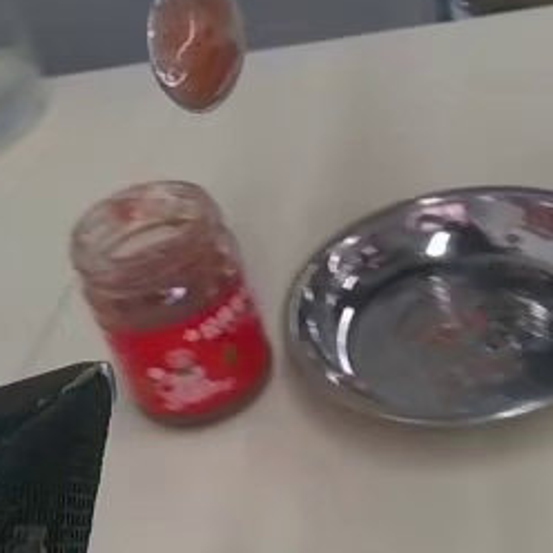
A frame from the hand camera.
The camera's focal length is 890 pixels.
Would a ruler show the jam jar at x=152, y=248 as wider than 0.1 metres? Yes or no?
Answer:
No
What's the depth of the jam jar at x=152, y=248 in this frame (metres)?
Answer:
0.298 metres
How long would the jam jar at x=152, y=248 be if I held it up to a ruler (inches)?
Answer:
3.6 inches
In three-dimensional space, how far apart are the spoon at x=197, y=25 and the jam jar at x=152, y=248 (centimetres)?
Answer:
8.0 centimetres
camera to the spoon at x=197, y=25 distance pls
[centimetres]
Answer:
25.0 centimetres
